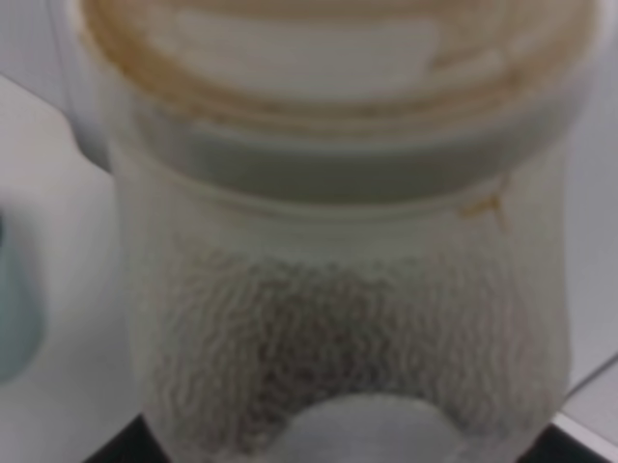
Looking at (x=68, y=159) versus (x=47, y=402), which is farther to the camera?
(x=68, y=159)

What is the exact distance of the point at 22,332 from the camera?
0.35 m

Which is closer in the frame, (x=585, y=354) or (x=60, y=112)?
(x=585, y=354)

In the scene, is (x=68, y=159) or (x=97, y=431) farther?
(x=68, y=159)

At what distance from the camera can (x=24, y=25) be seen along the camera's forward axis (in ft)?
1.63

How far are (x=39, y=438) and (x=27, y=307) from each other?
86 mm

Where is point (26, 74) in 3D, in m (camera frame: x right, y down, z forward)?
(-0.247, -0.142, 0.518)

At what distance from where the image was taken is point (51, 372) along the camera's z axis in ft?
1.10

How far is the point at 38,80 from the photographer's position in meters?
0.52

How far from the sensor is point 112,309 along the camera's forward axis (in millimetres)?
366

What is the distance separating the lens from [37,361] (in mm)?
338

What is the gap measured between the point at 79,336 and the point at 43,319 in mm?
25

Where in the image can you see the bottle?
(338, 319)

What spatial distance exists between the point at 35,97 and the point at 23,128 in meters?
0.04

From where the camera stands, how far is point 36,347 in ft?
1.13

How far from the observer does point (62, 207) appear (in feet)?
1.36

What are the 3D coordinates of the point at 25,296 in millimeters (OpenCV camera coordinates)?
(-175, 38, 365)

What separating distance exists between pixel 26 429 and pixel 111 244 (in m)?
0.13
